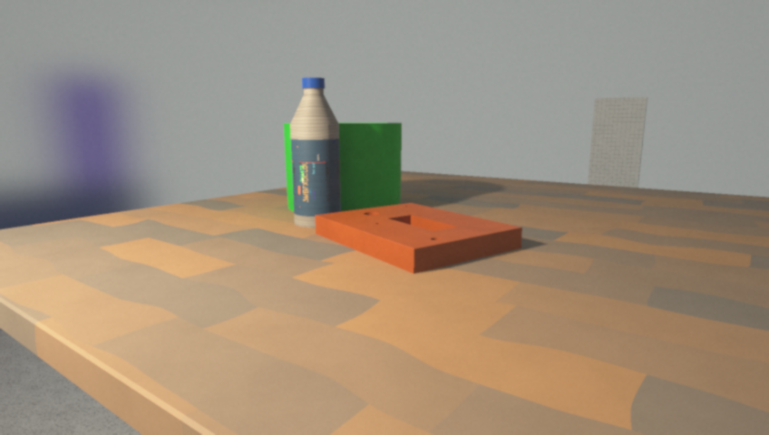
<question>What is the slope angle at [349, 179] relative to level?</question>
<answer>89°</answer>
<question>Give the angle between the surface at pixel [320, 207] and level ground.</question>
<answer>90°</answer>
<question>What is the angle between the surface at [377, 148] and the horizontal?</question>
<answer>90°</answer>
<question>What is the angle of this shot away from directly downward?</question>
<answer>78°</answer>
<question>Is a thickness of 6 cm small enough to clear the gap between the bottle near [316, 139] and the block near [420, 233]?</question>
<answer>no</answer>
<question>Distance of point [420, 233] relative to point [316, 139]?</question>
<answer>21 cm</answer>
